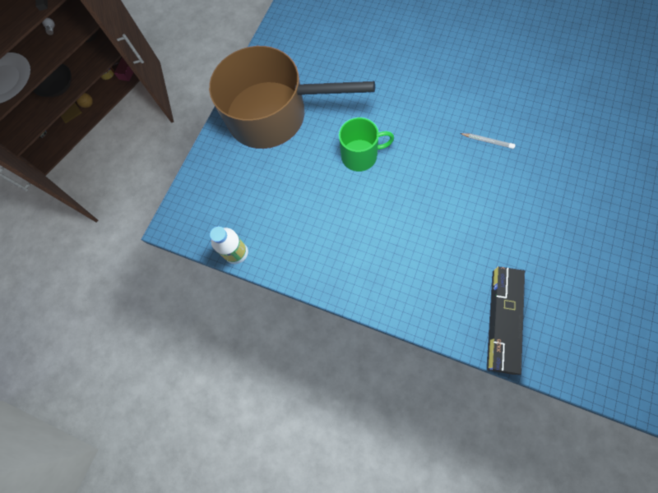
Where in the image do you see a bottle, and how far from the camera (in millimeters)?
[229,245], 788 millimeters

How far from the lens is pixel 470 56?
3.273ft

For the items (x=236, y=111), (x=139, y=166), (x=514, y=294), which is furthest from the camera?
(x=139, y=166)

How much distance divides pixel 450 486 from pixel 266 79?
1.393m

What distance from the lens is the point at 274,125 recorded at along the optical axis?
2.900 feet

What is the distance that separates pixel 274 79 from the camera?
1003 millimetres

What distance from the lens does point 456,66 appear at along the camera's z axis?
3.250 feet

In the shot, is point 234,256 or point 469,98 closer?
point 234,256

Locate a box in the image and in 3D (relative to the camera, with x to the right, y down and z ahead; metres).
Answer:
(506, 321), at (0.331, 0.140, 0.751)

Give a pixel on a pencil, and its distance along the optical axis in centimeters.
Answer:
(489, 140), 90.8 centimeters

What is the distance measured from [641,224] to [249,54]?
92.5cm

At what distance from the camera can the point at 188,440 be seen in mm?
1463

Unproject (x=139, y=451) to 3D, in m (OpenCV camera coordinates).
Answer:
(-0.689, 0.746, 1.463)

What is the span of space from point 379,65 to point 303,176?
356 mm

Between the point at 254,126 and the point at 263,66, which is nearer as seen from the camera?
the point at 254,126

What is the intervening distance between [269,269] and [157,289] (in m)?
0.990

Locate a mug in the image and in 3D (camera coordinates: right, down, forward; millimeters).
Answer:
[361, 140], at (76, -249, 941)

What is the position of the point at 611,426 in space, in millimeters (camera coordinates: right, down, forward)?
(961, 614, 1369)

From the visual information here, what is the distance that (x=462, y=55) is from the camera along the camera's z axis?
1000 mm

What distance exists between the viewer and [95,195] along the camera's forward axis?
5.977ft

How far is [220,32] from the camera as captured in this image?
81.66 inches
